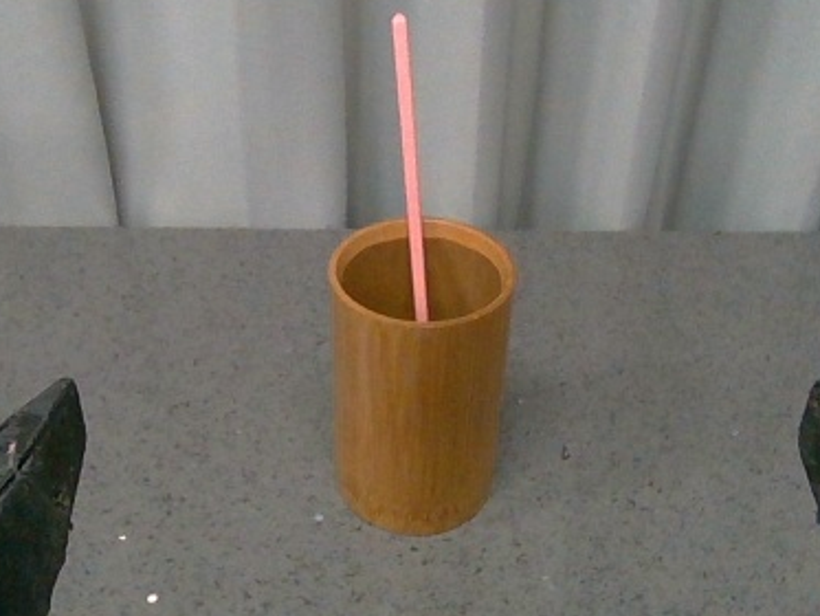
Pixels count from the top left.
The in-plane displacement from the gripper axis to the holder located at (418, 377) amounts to 0.019 m right and 0.174 m down.
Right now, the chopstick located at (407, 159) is 0.314 m from the gripper tips.
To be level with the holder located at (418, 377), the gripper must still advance 0.204 m.
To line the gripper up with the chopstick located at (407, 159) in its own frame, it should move 0.017 m right and 0.117 m down.
